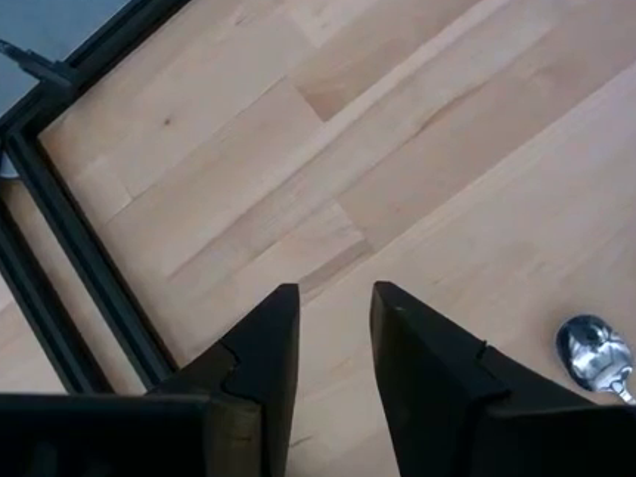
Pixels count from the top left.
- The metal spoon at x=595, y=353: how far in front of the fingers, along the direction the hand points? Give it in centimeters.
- roughly 14.0 cm
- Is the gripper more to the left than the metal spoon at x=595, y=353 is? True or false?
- true
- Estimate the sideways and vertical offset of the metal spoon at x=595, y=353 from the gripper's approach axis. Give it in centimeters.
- right: 17.2 cm, then down: 11.1 cm
